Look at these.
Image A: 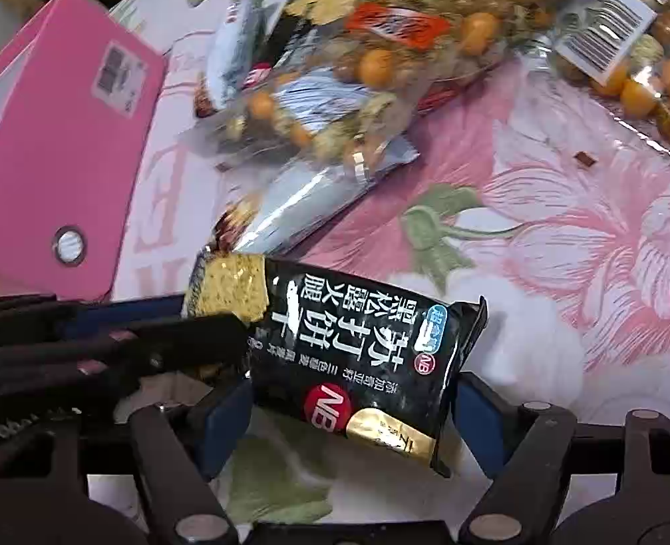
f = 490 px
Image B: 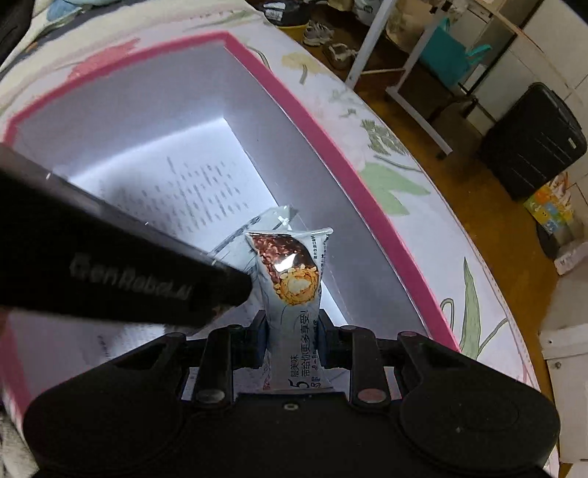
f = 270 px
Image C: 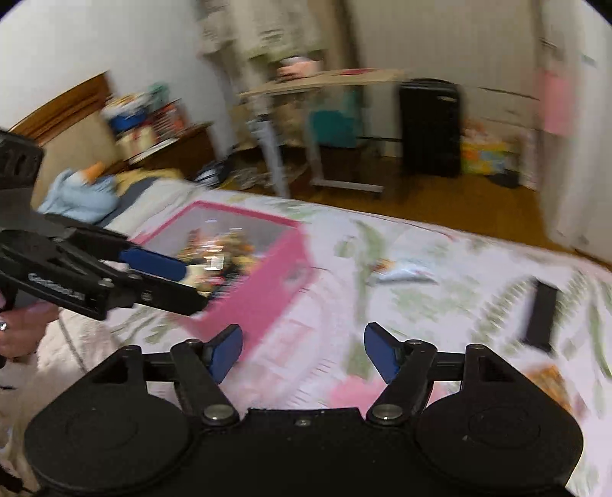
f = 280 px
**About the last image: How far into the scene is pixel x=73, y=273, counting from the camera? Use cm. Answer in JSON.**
{"answer_cm": 11.3}

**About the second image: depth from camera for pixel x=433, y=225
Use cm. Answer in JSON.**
{"answer_cm": 28.0}

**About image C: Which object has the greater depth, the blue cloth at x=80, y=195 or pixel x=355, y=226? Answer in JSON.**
{"answer": "blue cloth at x=80, y=195"}

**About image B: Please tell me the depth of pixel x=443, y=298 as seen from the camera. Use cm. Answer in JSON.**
{"answer_cm": 24.7}

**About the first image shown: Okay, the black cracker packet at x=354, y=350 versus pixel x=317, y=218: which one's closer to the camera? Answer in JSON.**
{"answer": "black cracker packet at x=354, y=350"}

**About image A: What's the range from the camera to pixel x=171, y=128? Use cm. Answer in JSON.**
{"answer_cm": 31.5}

